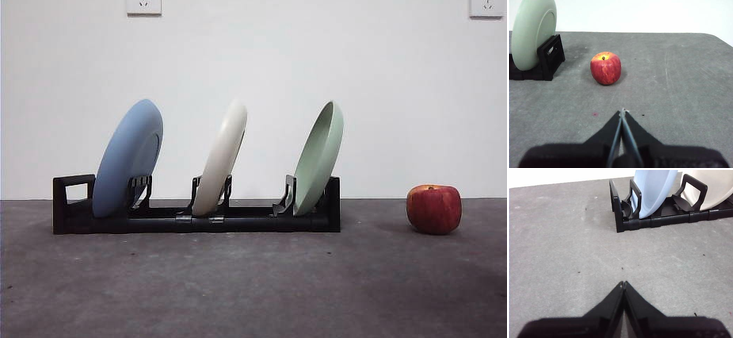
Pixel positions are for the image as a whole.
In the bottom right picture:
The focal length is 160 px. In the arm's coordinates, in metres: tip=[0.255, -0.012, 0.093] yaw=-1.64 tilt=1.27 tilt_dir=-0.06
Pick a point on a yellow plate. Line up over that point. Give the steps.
Yellow plate: pixel (715, 188)
Where the gripper would land: (627, 335)
Gap right in the image ≈ 0.207 m
Gap up in the image ≈ 0.283 m
Image right, in the arm's axes = (cos(yaw), sin(yaw)) = (cos(-1.64), sin(-1.64)) = (-0.069, -0.998)
Image up, in the arm's axes = (-sin(yaw), cos(yaw)) = (0.998, -0.069)
Move = gap right × image right + gap up × image up = 0.207 × (-0.069, -0.998) + 0.283 × (0.998, -0.069) = (0.268, -0.226) m
Goal = tip + move = (0.255, -0.012) + (0.268, -0.226) = (0.523, -0.238) m
Length of the move = √(0.268² + (-0.226)²) = 0.351 m
Lined up already (within 0.02 m)? 0.351 ≥ 0.02, so no
